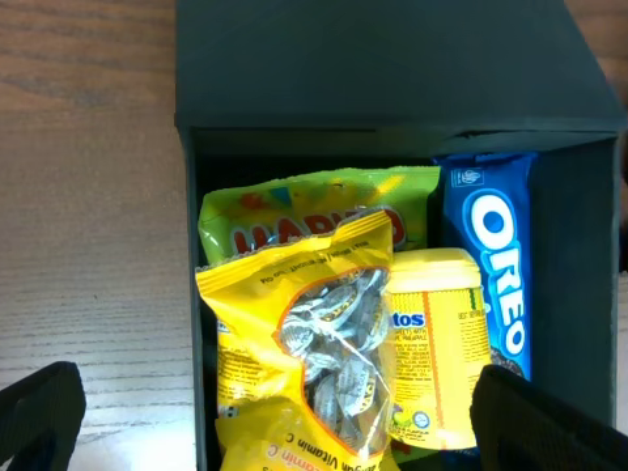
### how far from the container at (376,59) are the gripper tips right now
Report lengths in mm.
My estimate: 140 millimeters.

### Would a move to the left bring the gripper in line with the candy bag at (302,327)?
no

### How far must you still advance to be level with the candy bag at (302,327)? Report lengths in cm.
I'd say 4.9 centimeters.

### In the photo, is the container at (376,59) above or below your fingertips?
In the photo, the container at (376,59) is above the fingertips.

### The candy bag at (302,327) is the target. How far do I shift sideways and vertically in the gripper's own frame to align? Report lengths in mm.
Shift 11 millimeters to the right and 22 millimeters down.

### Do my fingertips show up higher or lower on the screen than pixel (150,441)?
In the picture, the fingertips appear higher than pixel (150,441).

